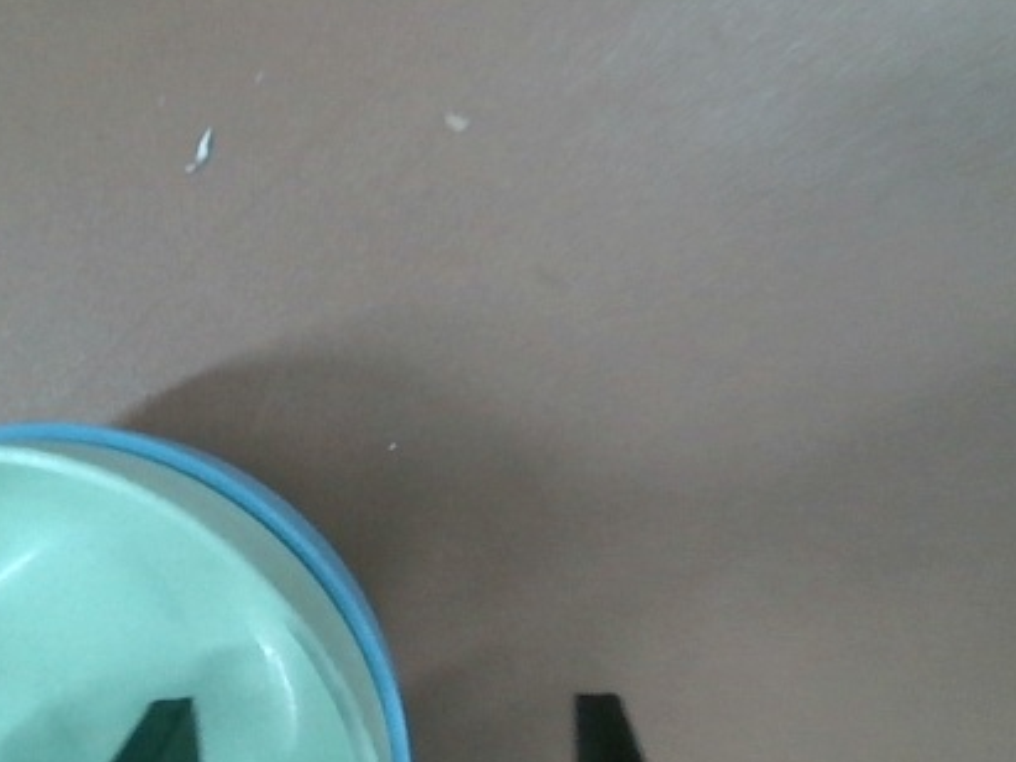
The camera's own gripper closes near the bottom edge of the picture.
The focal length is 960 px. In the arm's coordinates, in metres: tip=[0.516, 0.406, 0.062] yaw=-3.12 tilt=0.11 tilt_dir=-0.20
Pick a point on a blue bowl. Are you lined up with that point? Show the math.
Blue bowl: at (349, 619)
Going straight down, the gripper lands at: (385, 735)
Offset right in the image ≈ -0.007 m
Offset up in the image ≈ 0.020 m
Image right, in the arm's axes = (cos(yaw), sin(yaw)) = (cos(-3.12), sin(-3.12)) = (-1.000, -0.022)
Image up, in the arm's axes = (-sin(yaw), cos(yaw)) = (0.022, -1.000)
Move = offset right × image right + offset up × image up = -0.007 × (-1.000, -0.022) + 0.020 × (0.022, -1.000) = (0.007, -0.020) m
Target = tip + move = (0.516, 0.406) + (0.007, -0.020) = (0.523, 0.386) m
Distance to move = √(0.007² + (-0.020)²) = 0.021 m
Lined up (within 0.02 m)? 0.021 ≥ 0.02, so no
